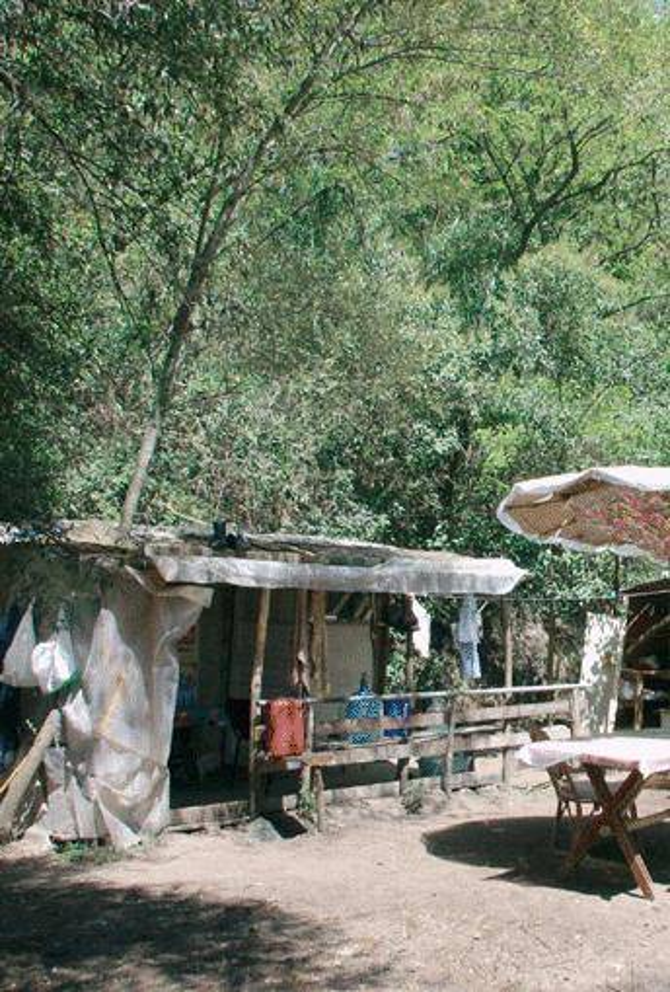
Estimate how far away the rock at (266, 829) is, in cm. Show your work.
Endpoints: (247, 835), (280, 835)
True size ≈ 25.7 cm
Size in pixels = 280 − 247 = 33 px
Focal length ≈ 1140 px
Depth = focal length × true size ÷ size in pixels = 1140 × 25.7 ÷ 33 = 887.8 cm
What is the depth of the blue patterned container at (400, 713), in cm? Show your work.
Endpoints: (397, 698), (397, 737)
True size ≈ 37.9 cm
Size in pixels = 737 − 698 = 39 px
Depth = focal length × true size ÷ size in pixels = 1140 × 37.9 ÷ 39 = 1107.8 cm
